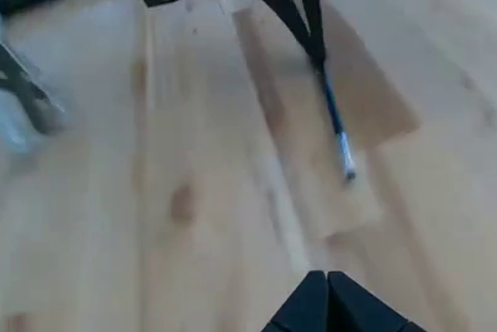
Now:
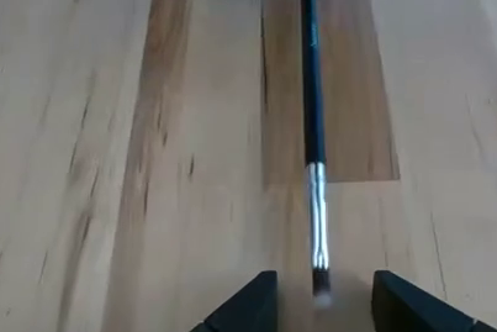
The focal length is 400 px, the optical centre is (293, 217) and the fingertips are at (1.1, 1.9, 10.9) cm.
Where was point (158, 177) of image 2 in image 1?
[299, 169]
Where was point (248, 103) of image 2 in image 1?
[321, 121]
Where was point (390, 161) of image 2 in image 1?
[409, 121]
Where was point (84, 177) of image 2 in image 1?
[260, 179]
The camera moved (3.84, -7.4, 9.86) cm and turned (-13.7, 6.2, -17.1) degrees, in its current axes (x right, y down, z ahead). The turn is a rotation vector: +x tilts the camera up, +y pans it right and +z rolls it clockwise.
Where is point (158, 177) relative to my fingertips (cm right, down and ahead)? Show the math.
In image 1: (299, 169)
Lens distortion: small
With the camera's turn undone = (299, 169) rotated by (13.7, -6.2, 17.1) degrees = (285, 66)
Disparity in x = 285 - 158 = 127 px
Pixels from centre = 285 - 293 = -8 px
Depth = (focal length · move right - pixels from centre · move ahead) / disparity = (400 · 3.84 - (-8) · 9.86) / 127 = (1536 - (-78.88)) / 127 = 1614.88 / 127 = 12.7 cm
Right of the camera = (x - centre x) · depth / focal length = (158 - 293) · 12.7 / 400 = -4.3 cm
Down from the camera = (y - centre y) · depth / focal length = (177 - 217) · 12.7 / 400 = -1.3 cm
Offset = (right, down, depth) - fingertips = (-4.3, -1.3, 12.7) - (1.1, 1.9, 10.9) = (-5.4, -3.2, 1.8) cm
Between the fingers? no
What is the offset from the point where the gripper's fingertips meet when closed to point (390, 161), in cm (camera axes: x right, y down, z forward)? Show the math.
In image 1: (409, 121)
Lens distortion: small
With the camera's turn undone = (409, 121) rotated by (13.7, -6.2, 17.1) degrees = (410, 53)
Disparity in y = 53 - 161 = -108 px
Pixels from centre = 53 - 217 = -164 px
Depth = (focal length · move down - pixels from centre · move ahead) / disparity = (400 · (-7.4) - (-164) · 9.86) / (-108) = (-2960 - (-1617.04)) / (-108) = -1342.96 / (-108) = 12.4 cm
Right of the camera = (x - centre x) · depth / focal length = (390 - 293) · 12.4 / 400 = 3.0 cm
Down from the camera = (y - centre y) · depth / focal length = (161 - 217) · 12.4 / 400 = -1.7 cm
Offset = (right, down, depth) - fingertips = (3.0, -1.7, 12.4) - (1.1, 1.9, 10.9) = (1.9, -3.6, 1.5) cm
Between the fingers? no
